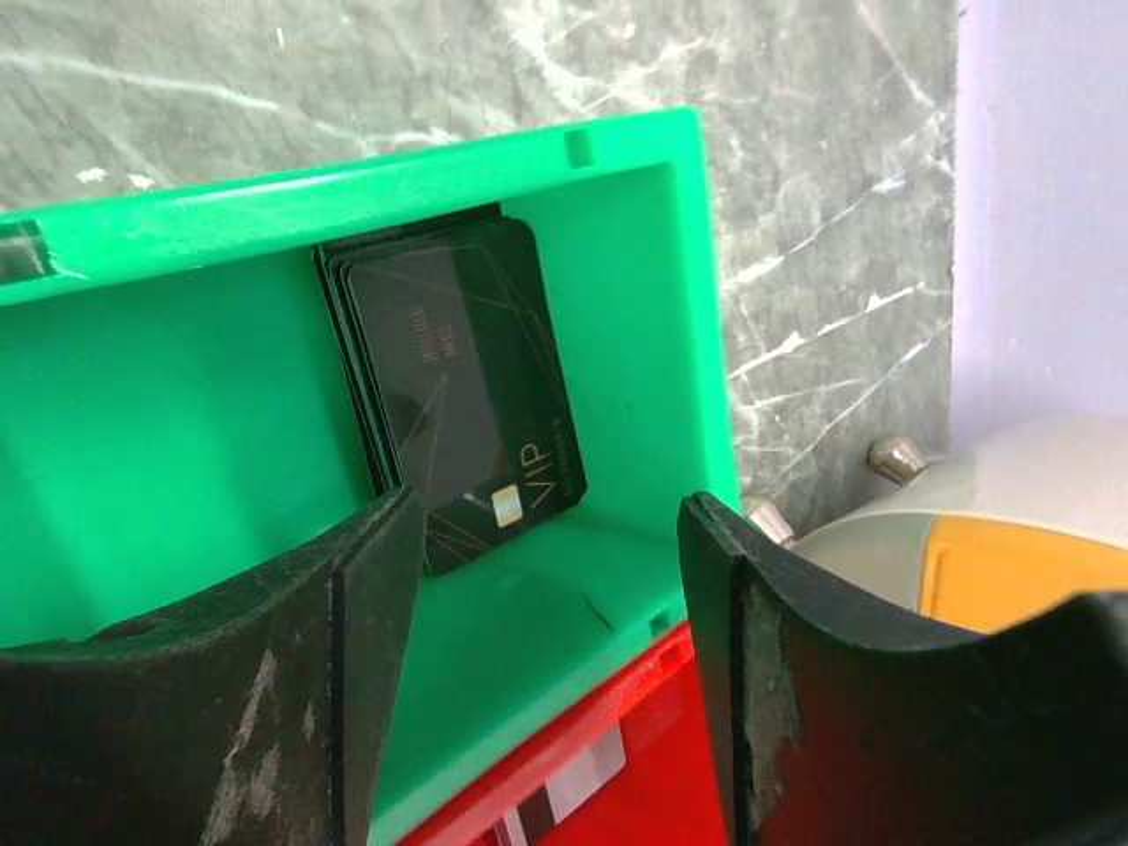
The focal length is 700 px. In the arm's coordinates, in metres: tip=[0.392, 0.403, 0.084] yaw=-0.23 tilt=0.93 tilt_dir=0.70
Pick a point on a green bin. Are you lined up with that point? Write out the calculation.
Green bin: at (177, 443)
Spot straight below the gripper: (450, 453)
Error right in the picture ≈ -0.061 m
Error up in the picture ≈ 0.007 m
Picture right, in the arm's axes = (cos(yaw), sin(yaw)) = (cos(-0.23), sin(-0.23)) = (0.974, -0.228)
Picture up, in the arm's axes = (-sin(yaw), cos(yaw)) = (0.228, 0.974)
Move = error right × picture right + error up × picture up = -0.061 × (0.974, -0.228) + 0.007 × (0.228, 0.974) = (-0.058, 0.021) m
Target = tip + move = (0.392, 0.403) + (-0.058, 0.021) = (0.334, 0.424) m
Distance to move = √((-0.058)² + 0.021²) = 0.062 m
Lined up (within 0.02 m)? 0.062 ≥ 0.02, so no
